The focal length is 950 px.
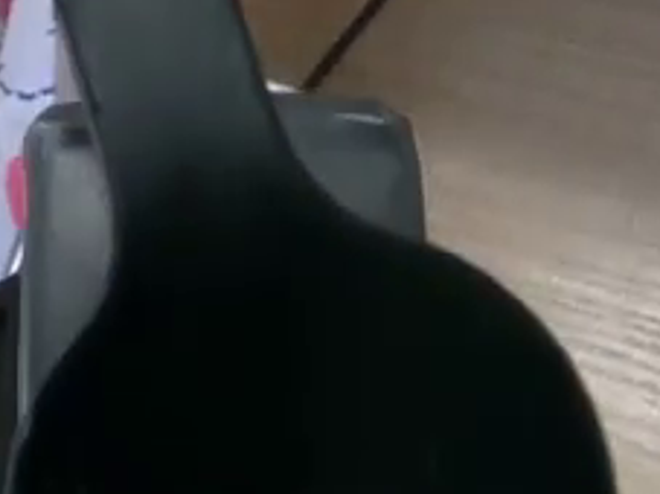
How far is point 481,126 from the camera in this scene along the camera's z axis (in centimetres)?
34.2

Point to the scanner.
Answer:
(364, 126)

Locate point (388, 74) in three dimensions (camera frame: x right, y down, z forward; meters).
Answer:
(0.017, -0.059, 0.352)

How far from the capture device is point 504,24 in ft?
1.156

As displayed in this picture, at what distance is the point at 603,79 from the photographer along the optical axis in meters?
0.341

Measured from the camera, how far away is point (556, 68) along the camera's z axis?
345 mm

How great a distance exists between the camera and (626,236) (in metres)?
0.324

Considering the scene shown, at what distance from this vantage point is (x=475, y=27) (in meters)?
0.353

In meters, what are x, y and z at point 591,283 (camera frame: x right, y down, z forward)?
(0.078, 0.012, 0.320)

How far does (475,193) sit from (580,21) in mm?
67

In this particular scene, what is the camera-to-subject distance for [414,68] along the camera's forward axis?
0.352 m

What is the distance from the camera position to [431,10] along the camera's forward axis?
35.7cm
